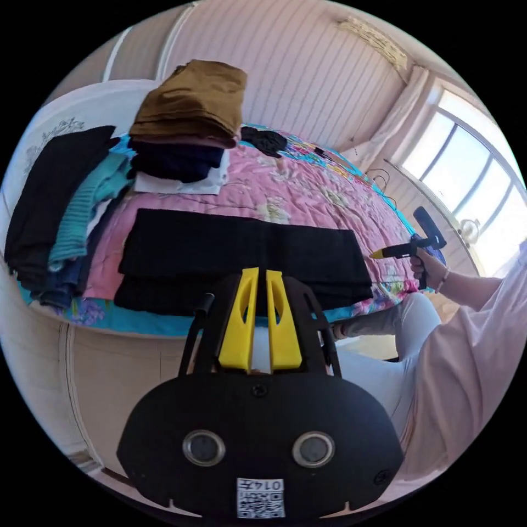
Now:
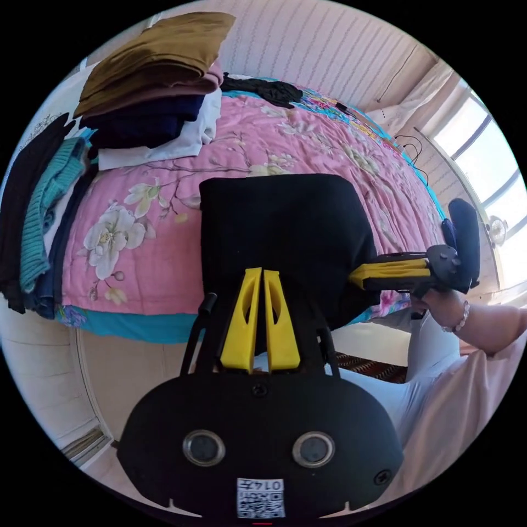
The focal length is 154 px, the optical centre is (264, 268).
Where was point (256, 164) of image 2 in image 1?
[259, 204]
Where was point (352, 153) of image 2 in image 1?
[327, 192]
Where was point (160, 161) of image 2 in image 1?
[188, 194]
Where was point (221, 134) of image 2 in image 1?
[232, 179]
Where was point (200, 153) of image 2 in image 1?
[219, 192]
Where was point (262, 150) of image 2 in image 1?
[262, 194]
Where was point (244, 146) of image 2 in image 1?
[249, 190]
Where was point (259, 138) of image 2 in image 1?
[259, 184]
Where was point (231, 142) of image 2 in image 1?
[240, 186]
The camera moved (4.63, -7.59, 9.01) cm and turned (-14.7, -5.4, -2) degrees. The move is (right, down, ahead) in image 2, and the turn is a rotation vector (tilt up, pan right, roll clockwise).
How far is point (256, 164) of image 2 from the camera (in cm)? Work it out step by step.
Same point in image 1: (259, 204)
Lens distortion: too large to triangulate
Depth by eye ≈ 25.4 cm
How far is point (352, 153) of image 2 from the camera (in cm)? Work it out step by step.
Same point in image 1: (327, 192)
Lens distortion: too large to triangulate
Depth by eye ≈ 40.2 cm
